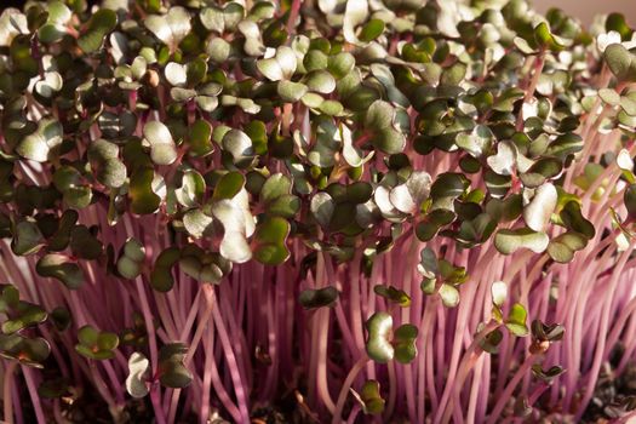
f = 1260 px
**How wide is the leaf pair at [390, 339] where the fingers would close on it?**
1.3 cm

